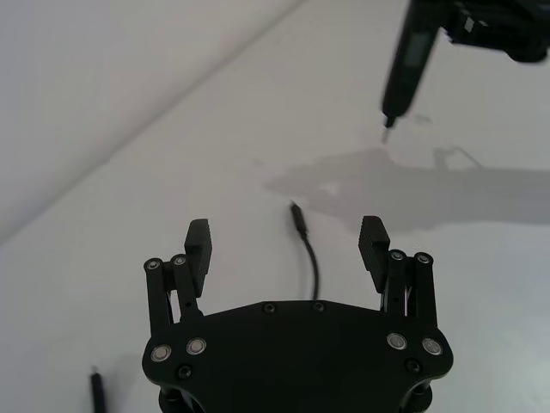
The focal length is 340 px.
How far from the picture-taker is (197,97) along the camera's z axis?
51.7 cm

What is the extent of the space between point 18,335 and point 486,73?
1.964ft

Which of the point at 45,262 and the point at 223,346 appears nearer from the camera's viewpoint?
the point at 223,346

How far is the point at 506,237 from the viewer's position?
0.279 meters

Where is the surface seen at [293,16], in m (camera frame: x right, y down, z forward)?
(0.039, -0.383, 0.674)

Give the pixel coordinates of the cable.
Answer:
(300, 223)

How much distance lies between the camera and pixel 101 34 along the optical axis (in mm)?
396

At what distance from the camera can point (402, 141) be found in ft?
1.219

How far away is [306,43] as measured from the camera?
585mm

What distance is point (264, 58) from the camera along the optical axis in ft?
1.880

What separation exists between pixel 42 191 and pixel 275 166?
268 millimetres

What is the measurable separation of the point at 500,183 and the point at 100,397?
1.273 feet

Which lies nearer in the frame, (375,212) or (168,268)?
(168,268)

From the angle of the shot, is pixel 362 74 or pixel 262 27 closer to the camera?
pixel 362 74

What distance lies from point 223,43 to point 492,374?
58.7 centimetres

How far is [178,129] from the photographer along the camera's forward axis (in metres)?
0.465

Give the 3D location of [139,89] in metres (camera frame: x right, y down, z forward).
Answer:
(-0.184, -0.162, 0.461)

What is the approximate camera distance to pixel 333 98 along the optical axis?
450 mm
